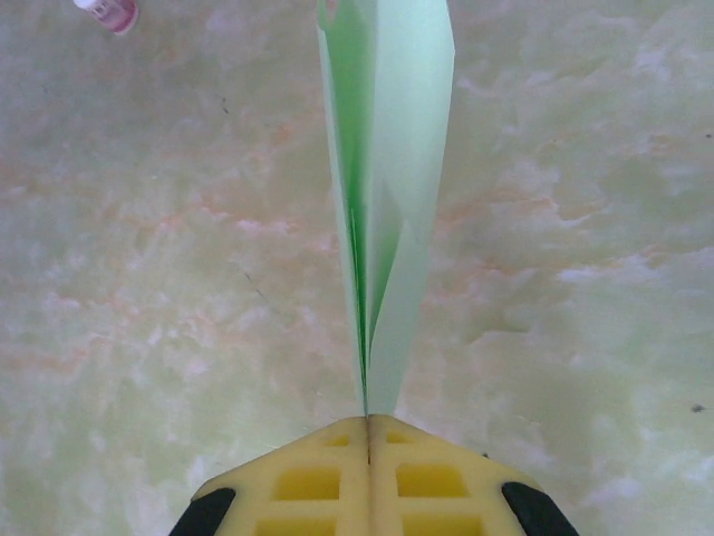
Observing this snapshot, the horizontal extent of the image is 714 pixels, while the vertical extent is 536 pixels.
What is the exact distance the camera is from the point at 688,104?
18.4 cm

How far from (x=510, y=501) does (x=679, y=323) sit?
158 mm

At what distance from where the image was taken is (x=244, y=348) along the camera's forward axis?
0.810 feet

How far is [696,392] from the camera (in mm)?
168

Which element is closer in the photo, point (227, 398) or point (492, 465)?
point (492, 465)

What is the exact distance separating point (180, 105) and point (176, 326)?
5.91 inches

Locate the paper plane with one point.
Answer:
[384,168]

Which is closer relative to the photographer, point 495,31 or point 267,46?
point 495,31

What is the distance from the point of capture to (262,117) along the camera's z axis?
0.877 feet

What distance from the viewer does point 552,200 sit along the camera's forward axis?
199mm

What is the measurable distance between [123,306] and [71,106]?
176 millimetres

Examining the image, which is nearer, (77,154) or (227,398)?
(227,398)

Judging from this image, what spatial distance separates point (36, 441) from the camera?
0.298 metres

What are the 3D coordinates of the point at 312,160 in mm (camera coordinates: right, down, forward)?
(-27, -62, 249)

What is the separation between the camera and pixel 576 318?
0.188 m

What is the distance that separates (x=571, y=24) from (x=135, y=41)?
29.8 centimetres

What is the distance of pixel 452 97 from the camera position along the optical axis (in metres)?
0.224

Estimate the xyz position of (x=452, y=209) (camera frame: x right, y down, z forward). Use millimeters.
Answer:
(46, -29, 215)
